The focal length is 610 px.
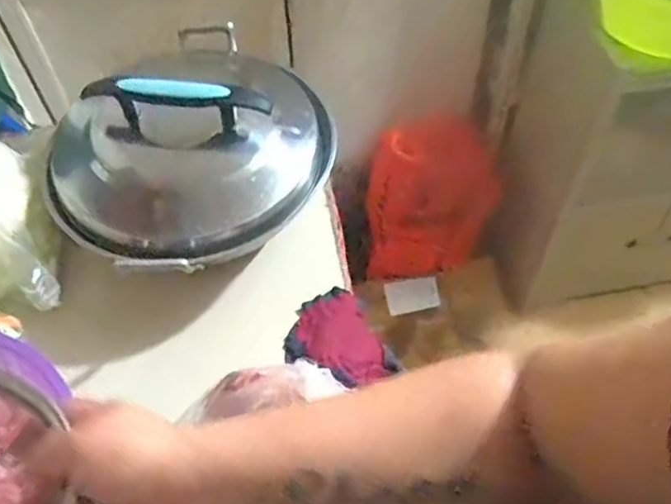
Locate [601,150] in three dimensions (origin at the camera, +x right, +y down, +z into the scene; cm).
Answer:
(62.9, -23.9, 144.8)

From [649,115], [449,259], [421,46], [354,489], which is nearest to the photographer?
[354,489]

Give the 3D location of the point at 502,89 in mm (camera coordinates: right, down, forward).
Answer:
(410, -399, 1503)

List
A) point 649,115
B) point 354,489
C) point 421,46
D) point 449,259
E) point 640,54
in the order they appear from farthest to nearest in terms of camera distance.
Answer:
point 449,259 → point 421,46 → point 649,115 → point 640,54 → point 354,489

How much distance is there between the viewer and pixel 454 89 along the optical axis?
5.389 feet

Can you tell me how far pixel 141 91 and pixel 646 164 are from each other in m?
1.239

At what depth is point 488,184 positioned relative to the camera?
1581 millimetres

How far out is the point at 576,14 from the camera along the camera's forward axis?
1146 millimetres

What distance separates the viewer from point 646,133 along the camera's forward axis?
1.379 metres

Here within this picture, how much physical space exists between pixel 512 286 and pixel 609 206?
0.361 metres

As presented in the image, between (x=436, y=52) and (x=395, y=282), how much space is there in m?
0.627

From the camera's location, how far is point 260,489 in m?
0.349

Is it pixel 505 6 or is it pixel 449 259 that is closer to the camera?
pixel 505 6

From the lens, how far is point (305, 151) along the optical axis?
801 millimetres

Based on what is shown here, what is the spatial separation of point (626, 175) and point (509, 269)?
0.419 metres

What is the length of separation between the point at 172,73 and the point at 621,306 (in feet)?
4.797

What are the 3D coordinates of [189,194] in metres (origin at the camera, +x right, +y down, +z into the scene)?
(-0.194, -0.076, 0.809)

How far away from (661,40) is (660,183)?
49.7 centimetres

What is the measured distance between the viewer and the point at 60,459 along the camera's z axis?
35.8 centimetres

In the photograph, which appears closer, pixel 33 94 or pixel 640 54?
pixel 640 54

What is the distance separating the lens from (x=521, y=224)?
166.5 cm

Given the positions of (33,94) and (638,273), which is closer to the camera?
(33,94)

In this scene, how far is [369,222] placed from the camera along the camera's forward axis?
1691 mm
